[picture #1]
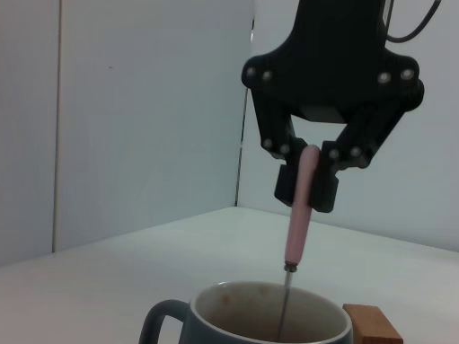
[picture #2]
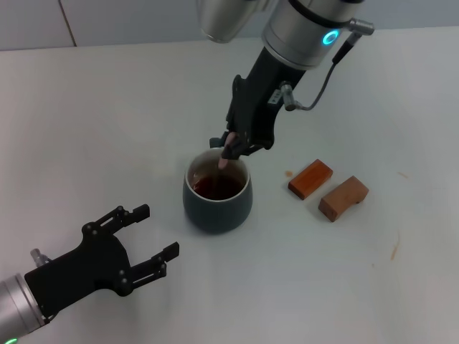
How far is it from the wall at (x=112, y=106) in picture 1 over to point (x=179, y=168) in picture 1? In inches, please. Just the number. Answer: 6.9
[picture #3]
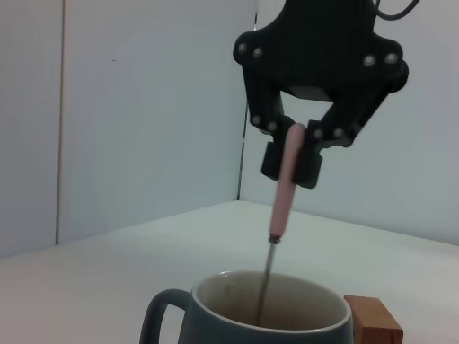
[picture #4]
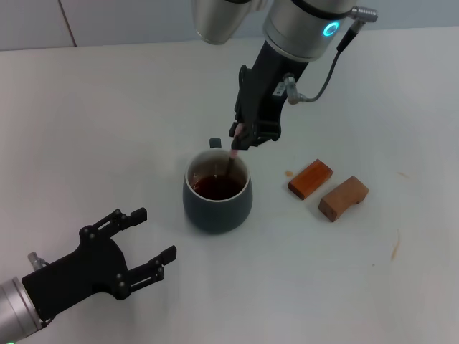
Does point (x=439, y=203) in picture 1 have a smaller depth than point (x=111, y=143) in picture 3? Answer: no
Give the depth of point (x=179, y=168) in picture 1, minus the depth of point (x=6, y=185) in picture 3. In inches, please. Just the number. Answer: 10.3
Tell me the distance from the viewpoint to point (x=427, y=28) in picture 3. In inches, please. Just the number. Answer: 31.8
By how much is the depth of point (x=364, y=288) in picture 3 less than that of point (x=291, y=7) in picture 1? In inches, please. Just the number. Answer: 13.4
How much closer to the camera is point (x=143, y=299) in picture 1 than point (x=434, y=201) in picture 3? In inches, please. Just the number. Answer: 12.6
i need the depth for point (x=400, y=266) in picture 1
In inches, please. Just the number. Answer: 27.0
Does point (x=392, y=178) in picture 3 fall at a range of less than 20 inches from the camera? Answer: no
